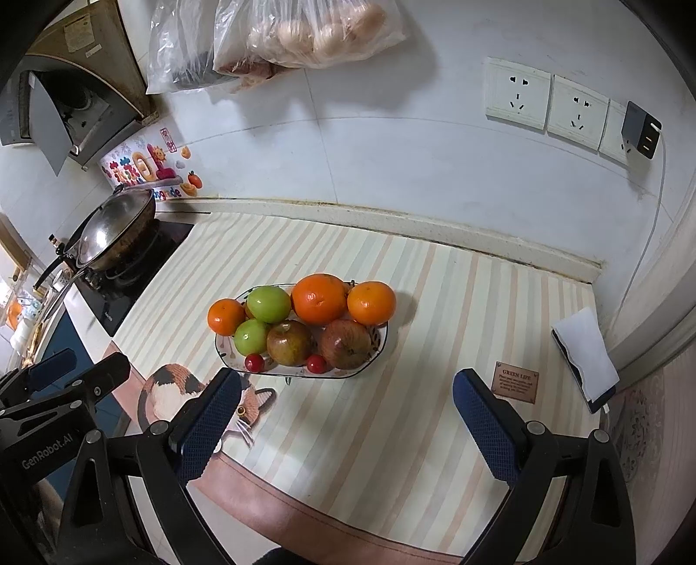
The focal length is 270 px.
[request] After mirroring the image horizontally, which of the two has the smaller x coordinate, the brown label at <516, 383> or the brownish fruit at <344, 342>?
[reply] the brown label
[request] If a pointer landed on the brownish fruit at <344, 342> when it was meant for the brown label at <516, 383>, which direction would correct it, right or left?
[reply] right
